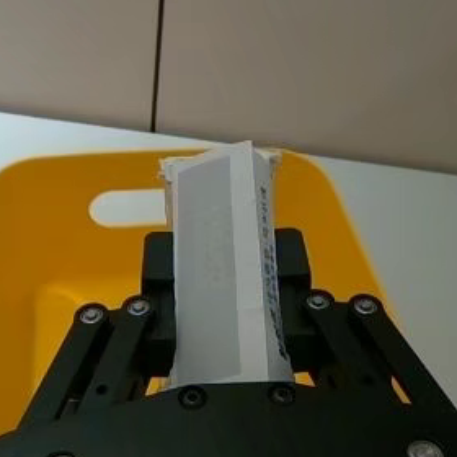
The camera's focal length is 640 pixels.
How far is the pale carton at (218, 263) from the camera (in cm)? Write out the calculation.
Real size ≈ 2.5 cm
Opposite edges: (173, 266), (274, 261)
Size in the image = √((274 − 173)² + (266 − 261)²) = 101 px
Distance = focal length × real size ÷ size in the image = 640 × 2.5 ÷ 101 = 15.8 cm
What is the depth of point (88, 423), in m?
0.114
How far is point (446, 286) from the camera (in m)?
0.488
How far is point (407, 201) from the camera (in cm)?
54.9
